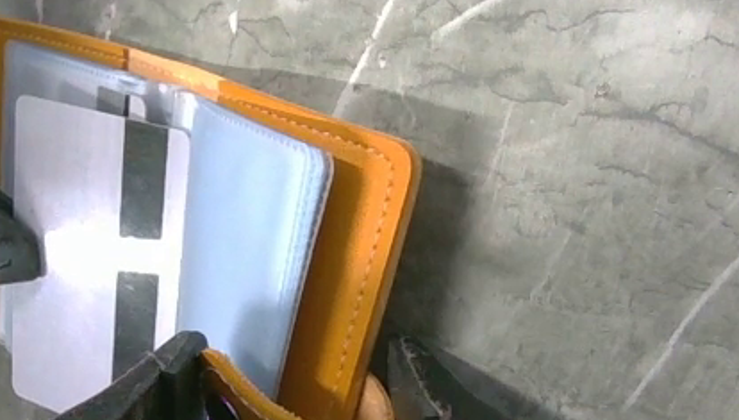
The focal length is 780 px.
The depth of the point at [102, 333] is 190 mm.
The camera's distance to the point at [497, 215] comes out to 138 mm.
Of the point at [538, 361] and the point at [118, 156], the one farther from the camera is the point at [118, 156].
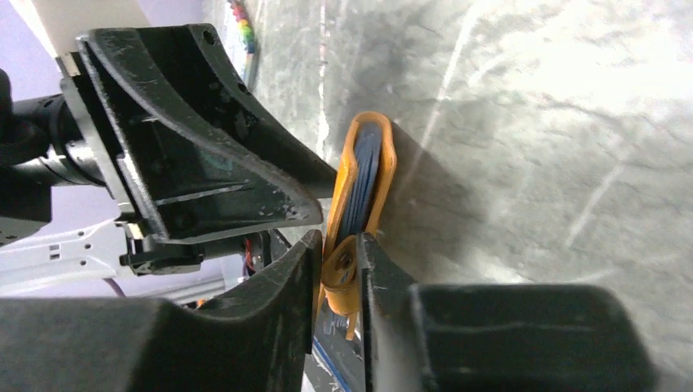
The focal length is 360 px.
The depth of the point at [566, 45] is 108 mm.
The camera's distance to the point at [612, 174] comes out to 102 mm.
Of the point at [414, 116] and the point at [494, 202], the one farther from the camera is the point at [414, 116].
